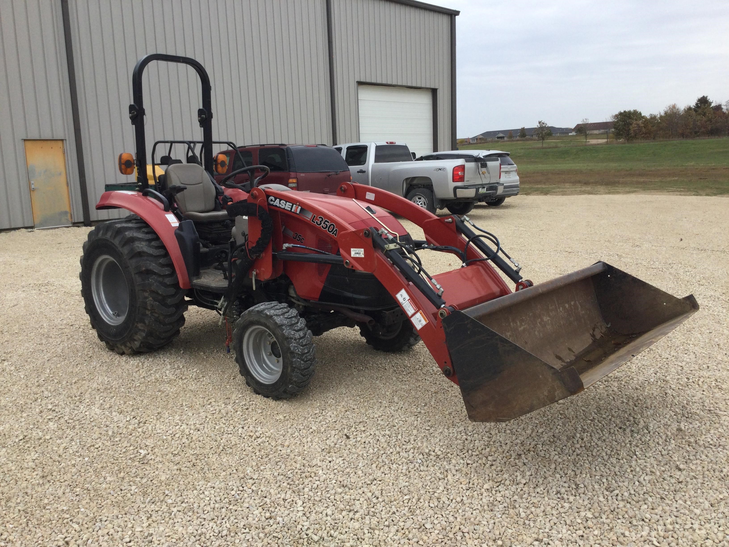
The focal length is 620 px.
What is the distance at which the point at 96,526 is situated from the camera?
9.20 ft

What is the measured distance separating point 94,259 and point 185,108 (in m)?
10.8

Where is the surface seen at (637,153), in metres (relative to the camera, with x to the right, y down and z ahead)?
(19.21, -8.42, 43.66)

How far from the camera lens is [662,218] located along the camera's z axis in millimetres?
13352

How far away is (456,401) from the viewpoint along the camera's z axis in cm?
411

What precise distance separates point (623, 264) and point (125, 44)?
38.2 feet

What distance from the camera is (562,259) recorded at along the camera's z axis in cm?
899

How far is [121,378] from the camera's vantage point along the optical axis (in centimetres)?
461

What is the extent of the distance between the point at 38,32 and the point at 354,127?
883 centimetres

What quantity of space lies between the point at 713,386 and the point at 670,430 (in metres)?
0.88

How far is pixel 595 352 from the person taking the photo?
3963mm

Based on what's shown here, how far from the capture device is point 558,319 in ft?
13.1

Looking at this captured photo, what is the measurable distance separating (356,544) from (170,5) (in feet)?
48.5

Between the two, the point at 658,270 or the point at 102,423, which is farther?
the point at 658,270

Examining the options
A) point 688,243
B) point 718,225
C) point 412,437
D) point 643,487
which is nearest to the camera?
point 643,487

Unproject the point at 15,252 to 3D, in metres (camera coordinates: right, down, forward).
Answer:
(-5.88, -0.35, 10.47)

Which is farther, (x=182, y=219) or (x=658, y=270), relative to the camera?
(x=658, y=270)

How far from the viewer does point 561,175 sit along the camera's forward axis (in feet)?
103

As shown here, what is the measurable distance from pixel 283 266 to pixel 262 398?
941 millimetres

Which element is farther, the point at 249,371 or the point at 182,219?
the point at 182,219

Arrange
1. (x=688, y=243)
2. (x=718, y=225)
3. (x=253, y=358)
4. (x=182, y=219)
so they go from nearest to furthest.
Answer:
(x=253, y=358) → (x=182, y=219) → (x=688, y=243) → (x=718, y=225)

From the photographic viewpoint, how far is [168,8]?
1457cm

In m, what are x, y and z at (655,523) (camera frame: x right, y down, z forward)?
(1.28, 1.10, 2.74)
